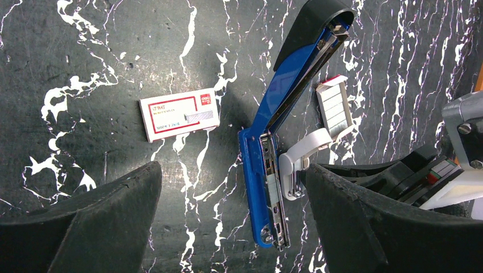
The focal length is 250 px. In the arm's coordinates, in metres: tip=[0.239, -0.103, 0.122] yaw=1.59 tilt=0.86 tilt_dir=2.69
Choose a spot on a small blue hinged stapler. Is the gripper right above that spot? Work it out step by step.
Small blue hinged stapler: pixel (283, 91)
Spot straight below the gripper: (183, 143)
Offset right in the image ≈ 0.059 m
Offset up in the image ≈ 0.049 m
Image right, in the arm's axes = (cos(yaw), sin(yaw)) = (cos(1.59), sin(1.59)) = (-0.019, 1.000)
Image up, in the arm's axes = (-sin(yaw), cos(yaw)) = (-1.000, -0.019)
Move = offset right * image right + offset up * image up = 0.059 * (-0.019, 1.000) + 0.049 * (-1.000, -0.019) = (-0.050, 0.058) m
Target = tip + move = (0.239, -0.103) + (-0.050, 0.058) = (0.189, -0.045) m
Length of the move = sqrt((-0.050)^2 + 0.058^2) = 0.077 m
Lined up (within 0.02 m)? 0.077 >= 0.02, so no
